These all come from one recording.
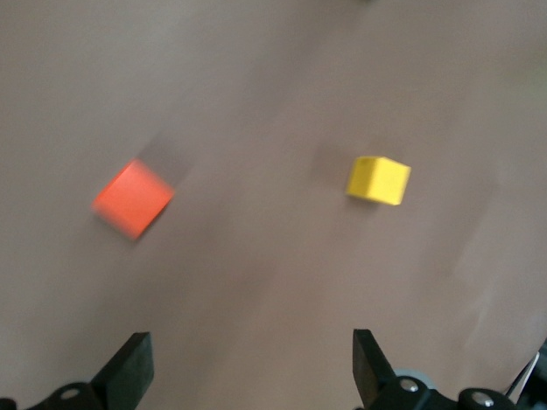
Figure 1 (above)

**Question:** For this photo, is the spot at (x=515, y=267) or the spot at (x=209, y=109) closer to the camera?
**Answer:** The spot at (x=209, y=109).

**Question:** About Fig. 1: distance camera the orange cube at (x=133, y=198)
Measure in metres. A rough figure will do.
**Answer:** Roughly 0.31m.

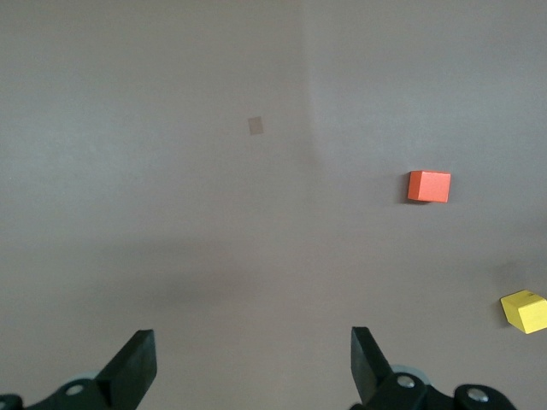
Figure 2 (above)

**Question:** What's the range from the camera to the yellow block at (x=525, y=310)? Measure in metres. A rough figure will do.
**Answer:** Roughly 0.56m.

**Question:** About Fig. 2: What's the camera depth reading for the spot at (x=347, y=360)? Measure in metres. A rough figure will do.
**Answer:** Roughly 0.62m.

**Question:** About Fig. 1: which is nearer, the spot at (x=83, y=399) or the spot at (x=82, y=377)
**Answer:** The spot at (x=83, y=399).

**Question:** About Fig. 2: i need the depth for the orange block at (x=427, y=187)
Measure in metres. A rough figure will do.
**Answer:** Roughly 0.54m.

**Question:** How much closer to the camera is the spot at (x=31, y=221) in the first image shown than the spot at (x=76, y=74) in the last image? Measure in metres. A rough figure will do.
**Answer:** 0.25m.

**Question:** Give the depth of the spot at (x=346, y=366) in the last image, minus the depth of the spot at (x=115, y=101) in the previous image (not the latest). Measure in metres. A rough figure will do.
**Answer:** 0.28m.

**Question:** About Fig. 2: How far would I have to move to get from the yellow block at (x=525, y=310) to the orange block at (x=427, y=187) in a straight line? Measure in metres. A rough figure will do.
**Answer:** Roughly 0.27m.

